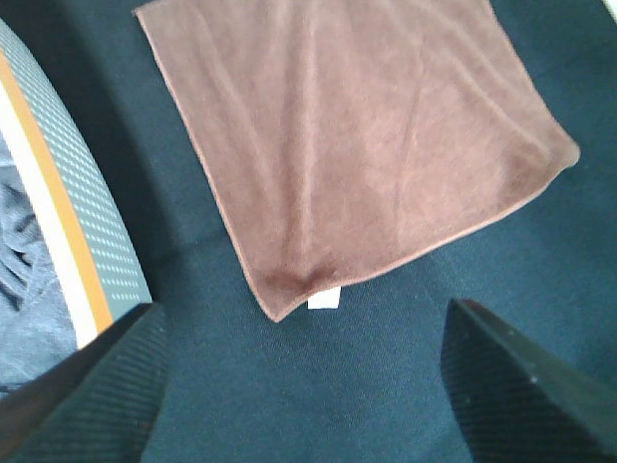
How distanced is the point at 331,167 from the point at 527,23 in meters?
0.251

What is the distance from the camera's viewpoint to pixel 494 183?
0.473 m

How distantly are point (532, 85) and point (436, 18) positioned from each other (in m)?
0.117

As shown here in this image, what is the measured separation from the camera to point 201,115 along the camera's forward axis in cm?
46.4

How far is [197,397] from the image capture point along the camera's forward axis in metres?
0.436

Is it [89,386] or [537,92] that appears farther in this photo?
[537,92]

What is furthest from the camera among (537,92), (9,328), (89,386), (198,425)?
(537,92)

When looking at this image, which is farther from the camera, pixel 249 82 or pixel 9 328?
pixel 249 82

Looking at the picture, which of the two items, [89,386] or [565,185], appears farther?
[565,185]

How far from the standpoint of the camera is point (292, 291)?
1.439 ft

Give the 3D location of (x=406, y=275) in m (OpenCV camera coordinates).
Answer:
(0.090, 0.040, 0.459)

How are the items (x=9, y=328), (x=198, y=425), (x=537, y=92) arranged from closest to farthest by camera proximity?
(x=9, y=328), (x=198, y=425), (x=537, y=92)

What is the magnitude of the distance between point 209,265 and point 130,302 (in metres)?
0.115

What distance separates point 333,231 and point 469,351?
13.90 inches

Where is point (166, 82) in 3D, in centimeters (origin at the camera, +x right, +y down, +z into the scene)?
(-13.6, -14.3, 46.6)

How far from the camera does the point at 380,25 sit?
485 mm

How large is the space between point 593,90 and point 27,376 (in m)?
0.555

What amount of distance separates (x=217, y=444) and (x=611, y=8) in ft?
1.869

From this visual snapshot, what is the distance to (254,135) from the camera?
46.5cm

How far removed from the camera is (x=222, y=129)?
464 mm

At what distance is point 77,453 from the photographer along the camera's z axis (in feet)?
0.250

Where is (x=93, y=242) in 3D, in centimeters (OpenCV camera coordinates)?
(-14.2, 0.7, 32.7)

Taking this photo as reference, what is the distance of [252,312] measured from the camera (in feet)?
1.466
